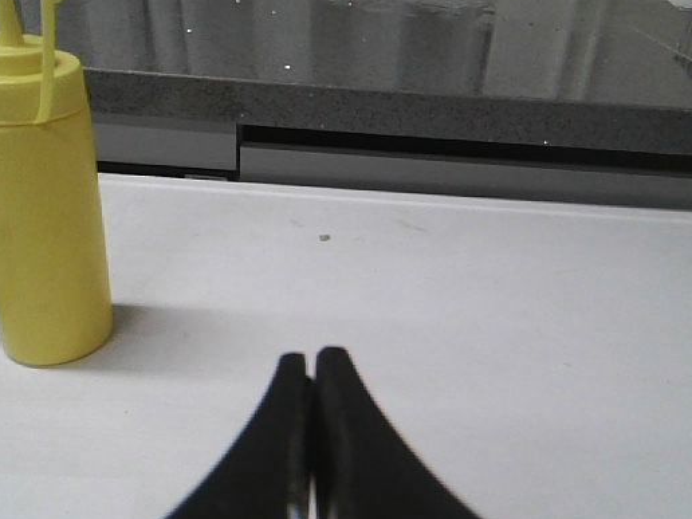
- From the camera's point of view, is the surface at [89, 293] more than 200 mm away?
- Yes
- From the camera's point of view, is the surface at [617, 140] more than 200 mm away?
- Yes
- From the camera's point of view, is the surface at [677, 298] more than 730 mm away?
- No
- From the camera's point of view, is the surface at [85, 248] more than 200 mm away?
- Yes
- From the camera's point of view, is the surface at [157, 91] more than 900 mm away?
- No
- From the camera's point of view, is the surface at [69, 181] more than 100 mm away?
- Yes
